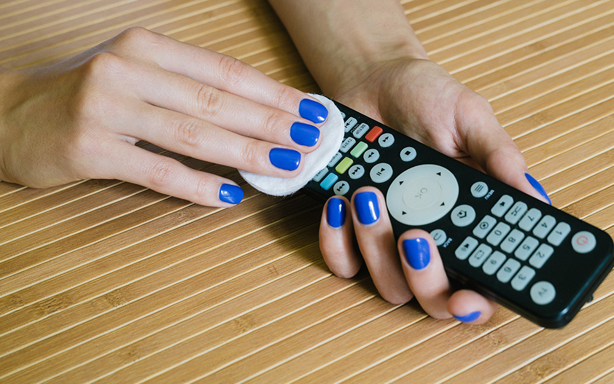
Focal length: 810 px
**Determine whether the round navigation ring is narrower than 2 inches.**
yep

**What's the physical length of the round cleaning pad at 309,159?**
2.0 inches

**In three-dimensional space, how far apart are the round navigation ring at 422,195 and the round cleaning pad at 309,159?**
2.4 inches

**Is the width of the ok button at 422,193 above 2 inches?**
nope

